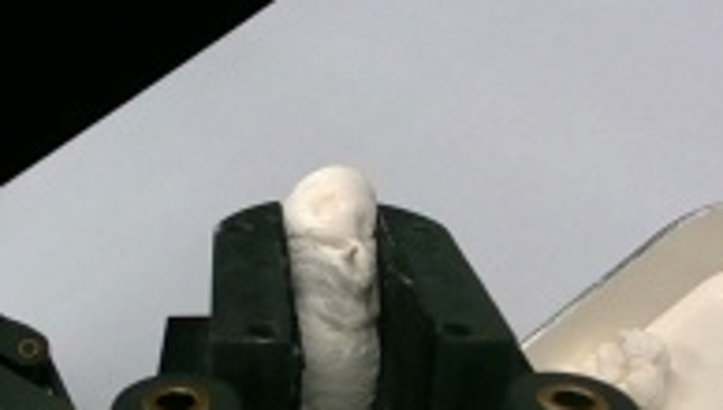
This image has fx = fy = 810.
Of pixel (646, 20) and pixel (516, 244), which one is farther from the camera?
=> Pixel (646, 20).
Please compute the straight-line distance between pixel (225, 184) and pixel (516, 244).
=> Around 15.1 cm.
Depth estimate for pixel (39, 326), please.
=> Around 34.5 cm.
